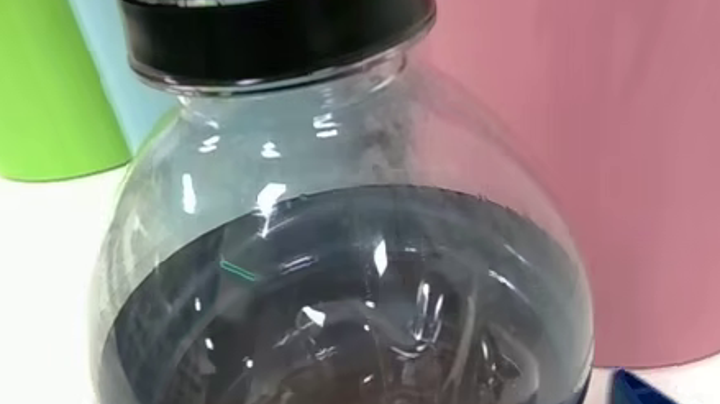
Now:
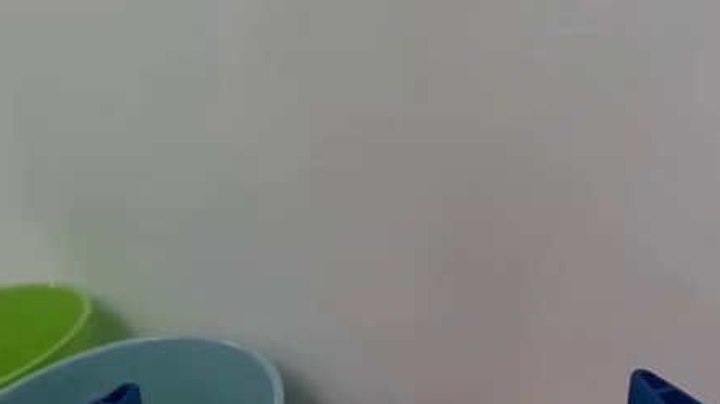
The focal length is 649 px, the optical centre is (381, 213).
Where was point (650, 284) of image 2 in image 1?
out of view
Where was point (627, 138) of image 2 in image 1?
out of view
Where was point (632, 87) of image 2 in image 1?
out of view
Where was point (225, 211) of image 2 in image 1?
out of view
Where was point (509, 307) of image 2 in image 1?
out of view
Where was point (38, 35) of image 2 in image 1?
out of view
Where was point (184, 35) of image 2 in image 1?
out of view
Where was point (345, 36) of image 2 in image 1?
out of view
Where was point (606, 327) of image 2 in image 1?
out of view
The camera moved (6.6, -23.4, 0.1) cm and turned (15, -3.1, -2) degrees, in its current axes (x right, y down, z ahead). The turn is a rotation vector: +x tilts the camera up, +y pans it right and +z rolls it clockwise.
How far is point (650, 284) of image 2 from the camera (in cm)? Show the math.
In image 1: out of view, so can't triangulate
Depth by eye: about 22.8 cm
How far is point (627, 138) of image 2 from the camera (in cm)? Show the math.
In image 1: out of view, so can't triangulate
Depth by eye: about 21.6 cm
